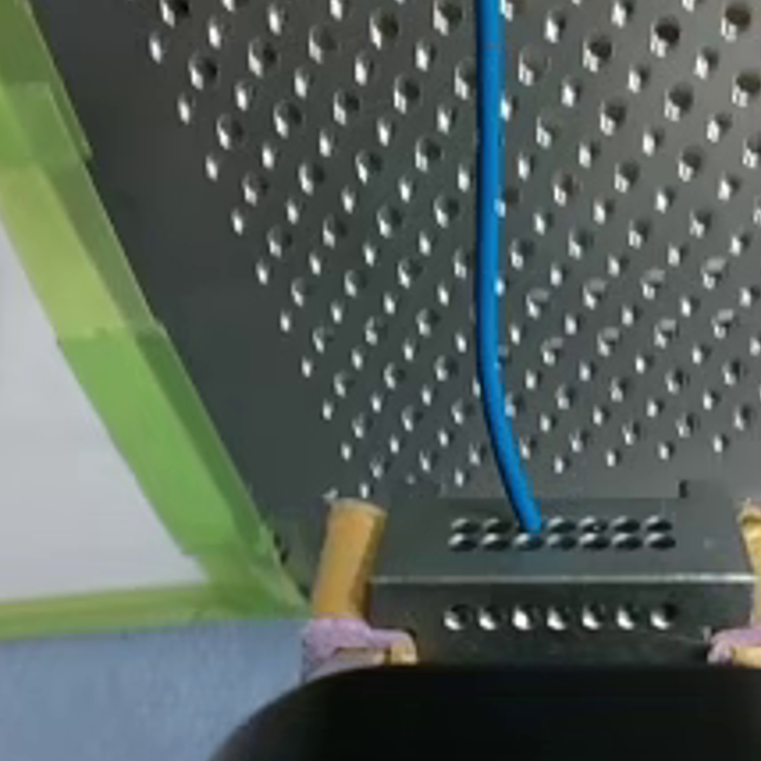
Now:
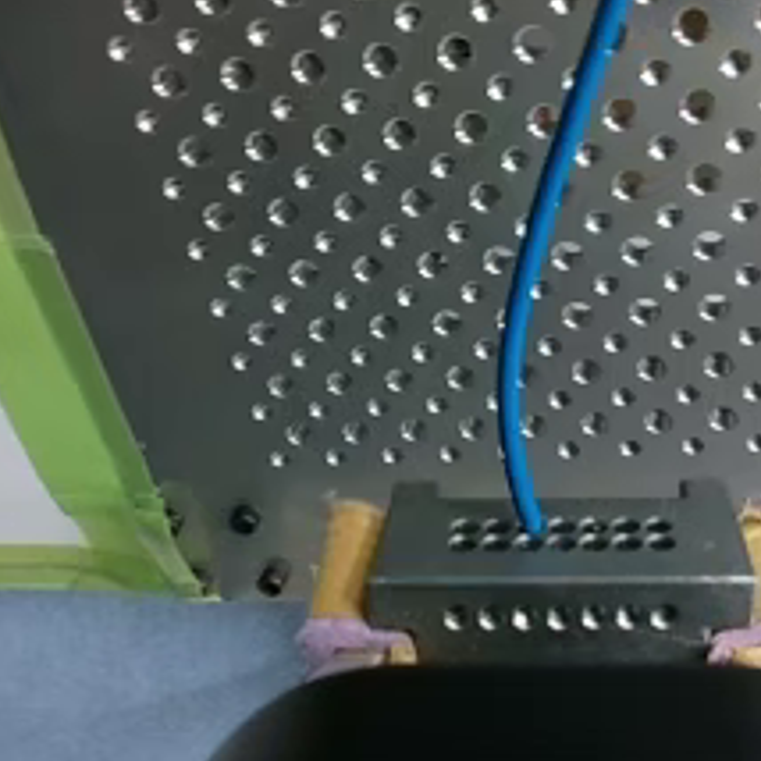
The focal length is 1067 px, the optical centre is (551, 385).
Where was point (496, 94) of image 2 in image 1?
[523, 167]
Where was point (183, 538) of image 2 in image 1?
[290, 565]
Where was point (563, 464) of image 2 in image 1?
[606, 469]
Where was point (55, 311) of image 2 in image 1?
[170, 382]
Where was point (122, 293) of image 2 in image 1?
[225, 361]
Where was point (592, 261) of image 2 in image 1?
[616, 295]
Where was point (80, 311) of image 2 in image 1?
[191, 380]
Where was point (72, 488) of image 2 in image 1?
[192, 532]
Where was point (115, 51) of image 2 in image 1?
[208, 165]
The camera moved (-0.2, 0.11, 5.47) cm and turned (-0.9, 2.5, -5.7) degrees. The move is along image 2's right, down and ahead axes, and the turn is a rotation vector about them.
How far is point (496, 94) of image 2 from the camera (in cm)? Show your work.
In image 1: (523, 167)
Lens distortion: small
Corrected for the turn = (523, 167) rotated by (0.9, -2.5, 5.7) degrees = (499, 145)
Shift in y = 145 − 94 = 51 px
Pixels from centre = 145 − 385 = -240 px
Depth = (focal length × move down − pixels from centre × move ahead) ÷ shift = (1067 × 0.11 − (-240) × 5.47) ÷ 51 = (117.37 − (-1312.8)) ÷ 51 = 1430.17 ÷ 51 = 28.0 cm
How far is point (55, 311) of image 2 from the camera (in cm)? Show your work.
In image 1: (170, 382)
Lens distortion: small
Corrected for the turn = (170, 382) rotated by (0.9, -2.5, 5.7) degrees = (120, 324)
Shift in x = 120 − 55 = 65 px
Pixels from centre = 120 − 551 = -431 px
Depth = (focal length × move right − pixels from centre × move ahead) ÷ shift = (1067 × (-0.2) − (-431) × 5.47) ÷ 65 = (-213.4 − (-2357.57)) ÷ 65 = 2144.17 ÷ 65 = 33.0 cm
